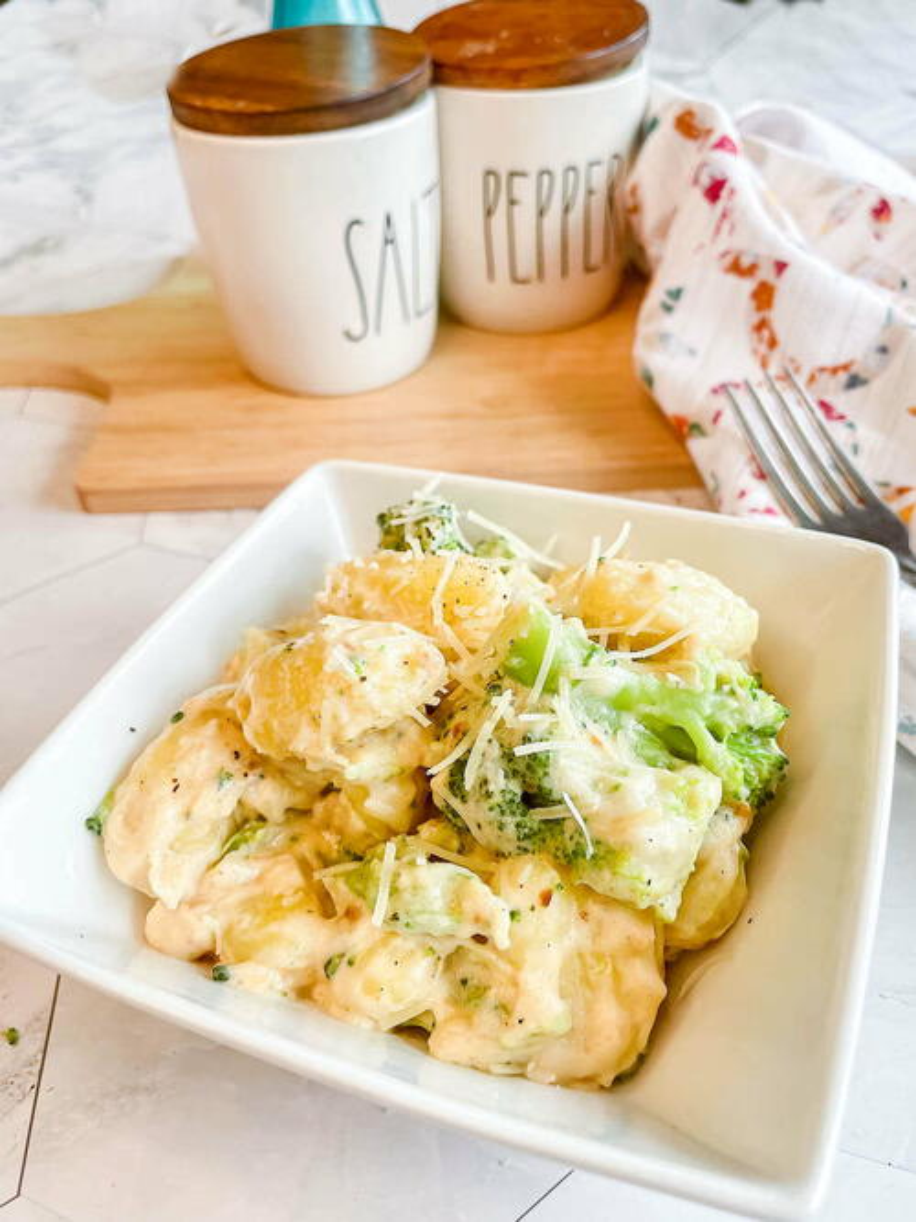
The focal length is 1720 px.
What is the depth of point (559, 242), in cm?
45.9
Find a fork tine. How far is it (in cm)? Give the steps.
Position in the image: (834, 447)
Edges: (785, 369), (882, 508)
Span in pixels = sqrt((882 - 785)**2 + (508 - 369)**2) = 169 px
Physical span ~ 3.7 cm
Depth = focal length * physical span / span in pixels = 1720 * 3.7 / 169 = 37.7 cm
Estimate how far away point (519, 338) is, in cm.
48.2
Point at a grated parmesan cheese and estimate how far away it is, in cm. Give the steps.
Position in the image: (442, 612)
Edges: (446, 557), (464, 660)
Span in pixels = sqrt((464 - 446)**2 + (660 - 557)**2) = 105 px
Physical span ~ 1.8 cm
Depth = focal length * physical span / span in pixels = 1720 * 1.8 / 105 = 29.5 cm
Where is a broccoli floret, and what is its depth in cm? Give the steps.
Position in the image: (662, 709)
Edges: (508, 647), (783, 757)
Span in pixels = sqrt((783 - 508)**2 + (757 - 647)**2) = 296 px
Physical span ~ 4.7 cm
Depth = focal length * physical span / span in pixels = 1720 * 4.7 / 296 = 27.3 cm
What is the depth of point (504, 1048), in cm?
26.2
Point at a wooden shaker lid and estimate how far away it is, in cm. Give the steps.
Position in the image: (301, 81)
Edges: (169, 98), (429, 65)
Span in pixels = sqrt((429 - 169)**2 + (98 - 65)**2) = 262 px
Physical span ~ 6.2 cm
Depth = focal length * physical span / span in pixels = 1720 * 6.2 / 262 = 40.7 cm
